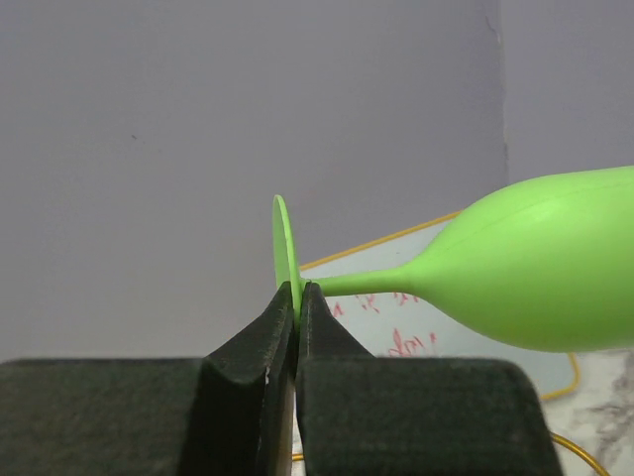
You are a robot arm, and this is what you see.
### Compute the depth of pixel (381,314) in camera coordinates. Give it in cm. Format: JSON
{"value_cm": 55.2}

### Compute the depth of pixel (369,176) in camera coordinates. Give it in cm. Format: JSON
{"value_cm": 64.5}

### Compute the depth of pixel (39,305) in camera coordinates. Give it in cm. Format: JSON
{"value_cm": 45.3}

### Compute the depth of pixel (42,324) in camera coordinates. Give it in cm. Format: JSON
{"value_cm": 46.3}

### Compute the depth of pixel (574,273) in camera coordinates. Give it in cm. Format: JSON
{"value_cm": 13.1}

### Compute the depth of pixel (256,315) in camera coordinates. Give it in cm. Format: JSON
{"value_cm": 63.2}

